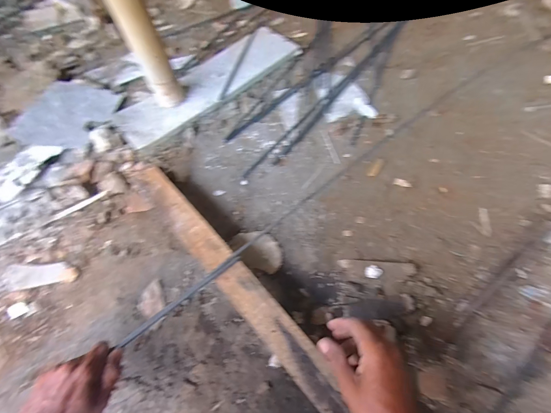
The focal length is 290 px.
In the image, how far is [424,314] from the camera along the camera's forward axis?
1.759 feet

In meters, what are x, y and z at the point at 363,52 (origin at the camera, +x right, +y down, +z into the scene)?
(0.251, -0.440, 0.825)

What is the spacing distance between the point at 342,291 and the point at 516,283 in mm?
316

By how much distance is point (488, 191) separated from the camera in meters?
0.63

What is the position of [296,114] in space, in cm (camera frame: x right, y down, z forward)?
(5.5, -23.9, 74.8)

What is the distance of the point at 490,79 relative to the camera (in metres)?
0.75

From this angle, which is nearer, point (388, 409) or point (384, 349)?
point (388, 409)

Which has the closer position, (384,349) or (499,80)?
(384,349)

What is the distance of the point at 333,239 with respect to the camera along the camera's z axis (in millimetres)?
600

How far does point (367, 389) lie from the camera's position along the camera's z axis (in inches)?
13.49

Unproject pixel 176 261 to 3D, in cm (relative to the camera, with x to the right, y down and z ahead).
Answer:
(-19.8, 10.8, 57.3)

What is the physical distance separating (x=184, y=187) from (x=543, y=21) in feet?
3.65

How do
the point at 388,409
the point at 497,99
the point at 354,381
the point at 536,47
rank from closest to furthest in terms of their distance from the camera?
the point at 388,409
the point at 354,381
the point at 497,99
the point at 536,47

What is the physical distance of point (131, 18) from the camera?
551 mm

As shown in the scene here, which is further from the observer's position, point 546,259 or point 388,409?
point 546,259

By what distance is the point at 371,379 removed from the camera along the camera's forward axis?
34.5cm

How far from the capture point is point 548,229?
1.869ft

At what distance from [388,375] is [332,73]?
0.72m

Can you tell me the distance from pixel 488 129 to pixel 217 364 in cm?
79.7

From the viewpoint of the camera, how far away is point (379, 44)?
83.8 centimetres

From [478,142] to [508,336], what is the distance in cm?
43.3

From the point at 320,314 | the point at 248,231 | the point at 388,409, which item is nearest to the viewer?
the point at 388,409

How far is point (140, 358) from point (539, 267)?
29.39 inches
